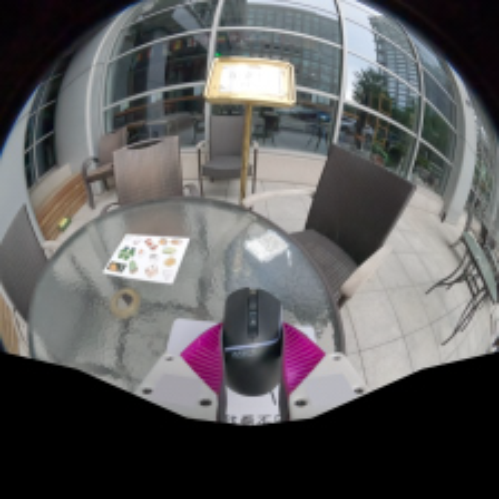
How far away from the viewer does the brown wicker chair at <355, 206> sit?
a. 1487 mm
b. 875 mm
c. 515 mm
b
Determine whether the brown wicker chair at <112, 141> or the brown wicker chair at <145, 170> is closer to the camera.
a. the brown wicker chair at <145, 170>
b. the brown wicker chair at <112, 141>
a
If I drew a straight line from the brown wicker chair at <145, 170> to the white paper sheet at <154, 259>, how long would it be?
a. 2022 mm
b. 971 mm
b
